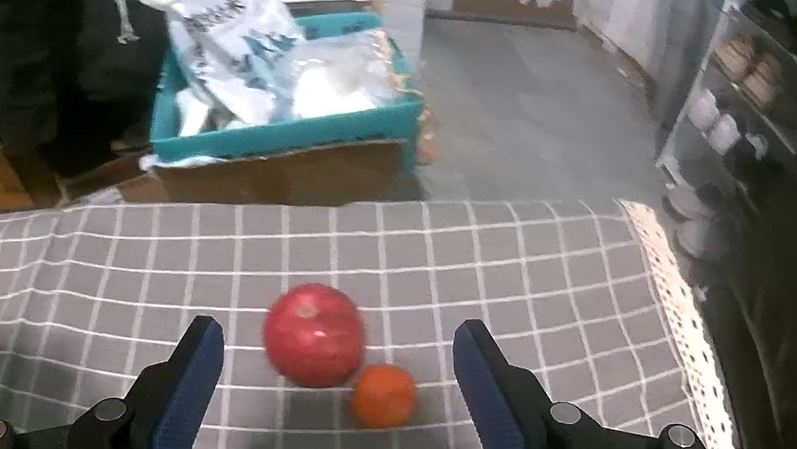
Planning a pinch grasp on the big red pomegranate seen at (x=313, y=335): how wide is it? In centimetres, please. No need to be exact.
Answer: 7
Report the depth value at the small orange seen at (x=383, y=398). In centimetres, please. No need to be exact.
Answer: 26
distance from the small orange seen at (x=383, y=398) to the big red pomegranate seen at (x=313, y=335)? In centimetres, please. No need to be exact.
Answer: 6
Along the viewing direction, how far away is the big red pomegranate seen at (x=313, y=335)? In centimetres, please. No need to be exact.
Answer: 26
